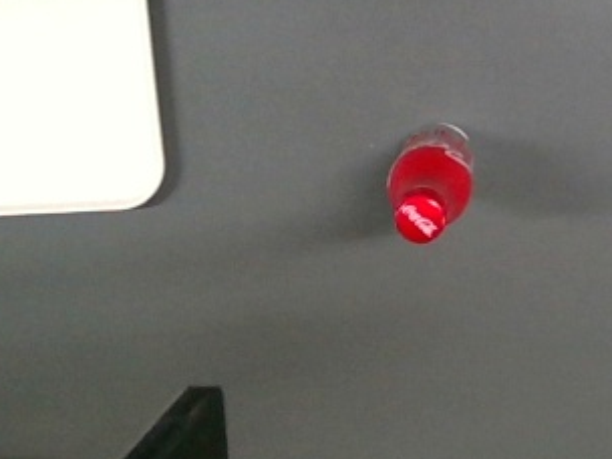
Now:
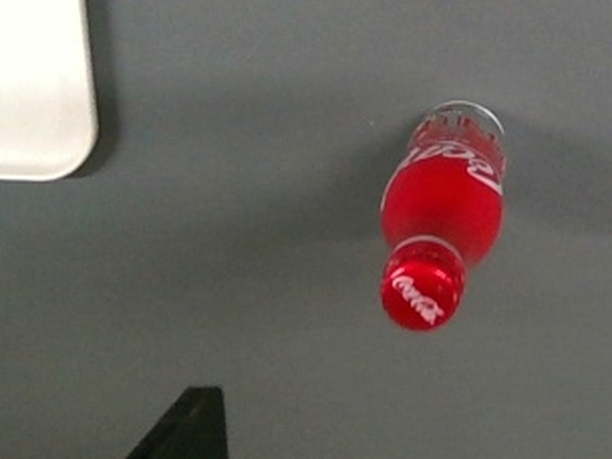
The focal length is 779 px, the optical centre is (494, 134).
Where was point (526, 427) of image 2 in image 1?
[509, 379]
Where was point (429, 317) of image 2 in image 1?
[427, 231]
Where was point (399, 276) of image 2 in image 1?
[406, 206]
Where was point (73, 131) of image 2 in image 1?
[146, 169]
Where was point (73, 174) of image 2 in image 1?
[146, 203]
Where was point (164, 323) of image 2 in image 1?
[219, 318]
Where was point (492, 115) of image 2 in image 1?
[460, 131]
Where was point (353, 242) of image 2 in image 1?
[363, 239]
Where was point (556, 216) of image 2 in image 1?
[516, 204]
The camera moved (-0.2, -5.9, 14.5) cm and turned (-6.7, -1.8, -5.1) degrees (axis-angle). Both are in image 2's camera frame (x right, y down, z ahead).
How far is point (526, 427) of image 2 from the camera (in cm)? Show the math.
Match in image 1: (509, 379)
Lens distortion: small
Corrected for the turn = (509, 379) rotated by (6.7, 1.8, 5.1) degrees = (515, 284)
Shift in y = 284 - 427 = -143 px
Pixels from centre = 284 - 134 = 150 px
Depth = (focal length * move down - pixels from centre * move ahead) / shift = (779 * (-5.9) - 150 * 14.5) / (-143) = (-4596.1 - 2175) / (-143) = -6771.1 / (-143) = 47.4 cm
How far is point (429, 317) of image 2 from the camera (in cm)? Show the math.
Match in image 1: (427, 231)
Lens distortion: small
Corrected for the turn = (427, 231) rotated by (6.7, 1.8, 5.1) degrees = (448, 134)
Shift in y = 134 - 317 = -183 px
Pixels from centre = 134 - 134 = 0 px
Depth = (focal length * move down - pixels from centre * move ahead) / shift = (779 * (-5.9) - 0 * 14.5) / (-183) = (-4596.1 - 0) / (-183) = -4596.1 / (-183) = 25.1 cm
